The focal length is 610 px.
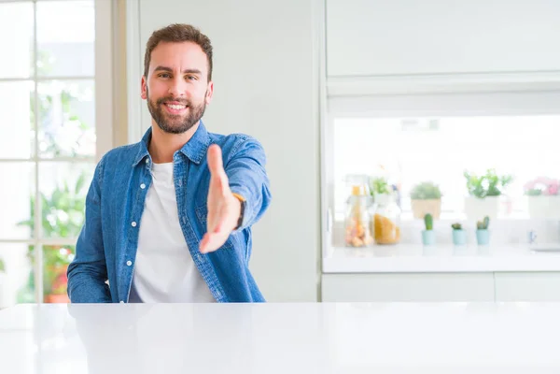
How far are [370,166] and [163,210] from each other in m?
1.69

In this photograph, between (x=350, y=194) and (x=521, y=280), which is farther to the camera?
(x=350, y=194)

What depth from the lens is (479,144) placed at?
9.62ft

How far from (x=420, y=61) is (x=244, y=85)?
70 centimetres

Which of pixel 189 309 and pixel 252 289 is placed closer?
pixel 189 309

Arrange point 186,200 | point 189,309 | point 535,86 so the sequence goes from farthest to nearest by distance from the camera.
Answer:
1. point 535,86
2. point 186,200
3. point 189,309

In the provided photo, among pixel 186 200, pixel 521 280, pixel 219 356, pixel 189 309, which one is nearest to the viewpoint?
pixel 219 356

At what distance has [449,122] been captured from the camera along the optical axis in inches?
115

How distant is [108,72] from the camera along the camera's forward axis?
2506 millimetres

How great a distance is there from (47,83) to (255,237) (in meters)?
1.15

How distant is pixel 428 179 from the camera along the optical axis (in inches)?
116

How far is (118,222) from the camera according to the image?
4.71ft

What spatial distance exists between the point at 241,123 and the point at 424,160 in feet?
3.48

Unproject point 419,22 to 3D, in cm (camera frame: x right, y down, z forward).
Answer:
(54, -64, 238)

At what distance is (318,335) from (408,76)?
1713 mm

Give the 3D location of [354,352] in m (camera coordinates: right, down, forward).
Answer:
(0.09, 0.21, 0.78)

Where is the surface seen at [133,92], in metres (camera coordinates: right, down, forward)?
(-0.56, -0.37, 2.36)

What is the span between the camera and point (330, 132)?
2.94 metres

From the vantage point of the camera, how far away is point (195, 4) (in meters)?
2.33

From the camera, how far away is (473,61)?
2.38 m

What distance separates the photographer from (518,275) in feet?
7.43

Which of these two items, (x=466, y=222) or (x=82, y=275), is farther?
(x=466, y=222)

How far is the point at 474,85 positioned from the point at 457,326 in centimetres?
195
